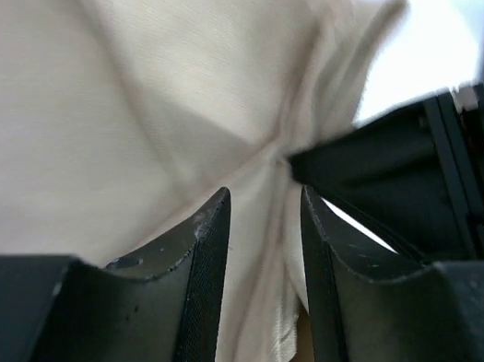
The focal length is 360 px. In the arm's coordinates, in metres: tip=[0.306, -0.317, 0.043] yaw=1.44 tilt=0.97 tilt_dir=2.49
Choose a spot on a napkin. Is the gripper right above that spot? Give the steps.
Napkin: at (151, 64)
Going straight down, the gripper lands at: (227, 183)
Gap right in the picture ≈ -0.036 m
Gap up in the picture ≈ 0.053 m
Picture right, in the arm's axes = (cos(yaw), sin(yaw)) = (cos(1.44), sin(1.44)) = (0.130, 0.991)
Picture up, in the arm's axes = (-sin(yaw), cos(yaw)) = (-0.991, 0.130)
Move = gap right × picture right + gap up × picture up = -0.036 × (0.130, 0.991) + 0.053 × (-0.991, 0.130) = (-0.057, -0.029) m
Target = tip + move = (0.306, -0.317) + (-0.057, -0.029) = (0.249, -0.346) m
Length of the move = √((-0.057)² + (-0.029)²) = 0.064 m
Lined up (within 0.02 m)? 0.064 ≥ 0.02, so no
